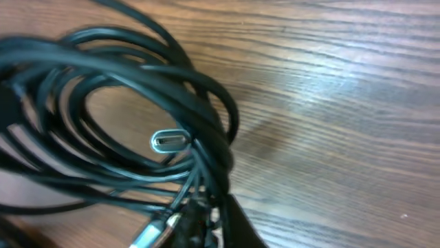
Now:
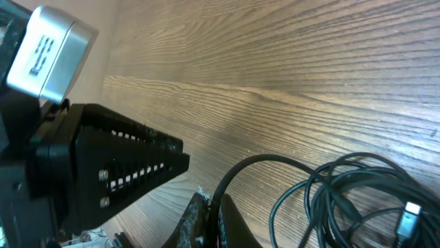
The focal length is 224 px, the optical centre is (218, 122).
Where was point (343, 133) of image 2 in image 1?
[213, 42]
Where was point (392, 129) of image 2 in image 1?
[253, 30]
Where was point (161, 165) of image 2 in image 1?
moved
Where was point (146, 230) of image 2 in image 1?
[19, 195]
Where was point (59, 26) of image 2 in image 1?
moved
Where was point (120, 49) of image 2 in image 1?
out of view
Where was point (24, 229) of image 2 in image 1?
out of view
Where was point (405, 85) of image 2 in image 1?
out of view
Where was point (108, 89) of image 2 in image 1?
out of view
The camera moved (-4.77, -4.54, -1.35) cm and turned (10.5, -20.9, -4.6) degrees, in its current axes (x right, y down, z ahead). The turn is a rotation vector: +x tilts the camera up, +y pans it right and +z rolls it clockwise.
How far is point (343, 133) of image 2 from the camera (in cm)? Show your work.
Same point in image 1: (213, 42)
Lens distortion: small
Corrected for the turn = (213, 42) rotated by (-10.5, 20.9, 4.6) degrees = (301, 86)
Disparity in y = 86 - 133 = -47 px
Pixels from centre = 86 - 122 = -36 px
Depth = (focal length * move down - pixels from centre * move ahead) / disparity = (224 * (-4.54) - (-36) * (-1.35)) / (-47) = (-1016.96 - 48.6) / (-47) = -1065.56 / (-47) = 22.7 cm
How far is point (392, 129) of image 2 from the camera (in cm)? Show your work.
Same point in image 1: (253, 30)
Lens distortion: small
Corrected for the turn = (253, 30) rotated by (-10.5, 20.9, 4.6) degrees = (348, 73)
Disparity in y = 73 - 129 = -56 px
Pixels from centre = 73 - 122 = -49 px
Depth = (focal length * move down - pixels from centre * move ahead) / disparity = (224 * (-4.54) - (-49) * (-1.35)) / (-56) = (-1016.96 - 66.15) / (-56) = -1083.11 / (-56) = 19.3 cm
